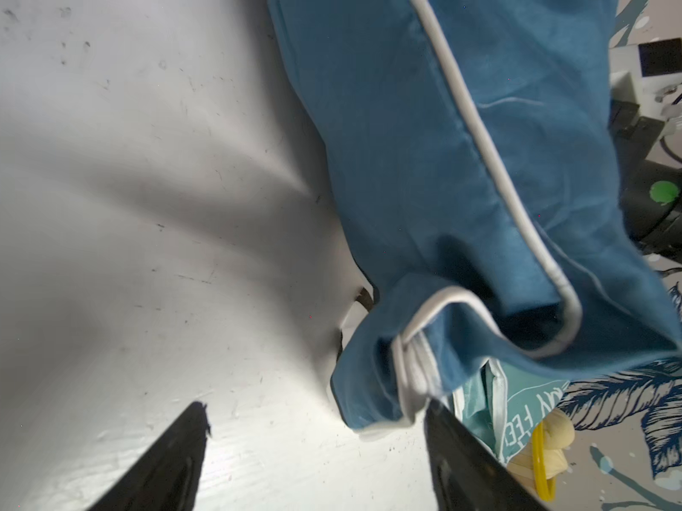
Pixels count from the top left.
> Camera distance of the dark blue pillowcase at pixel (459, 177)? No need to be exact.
89 millimeters
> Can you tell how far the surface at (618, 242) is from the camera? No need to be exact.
87 millimeters
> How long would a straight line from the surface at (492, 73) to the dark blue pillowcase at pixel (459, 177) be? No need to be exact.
30 millimeters
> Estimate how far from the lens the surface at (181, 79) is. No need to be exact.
132 millimeters
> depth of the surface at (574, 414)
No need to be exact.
666 millimeters
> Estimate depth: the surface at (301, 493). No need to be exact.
175 millimeters
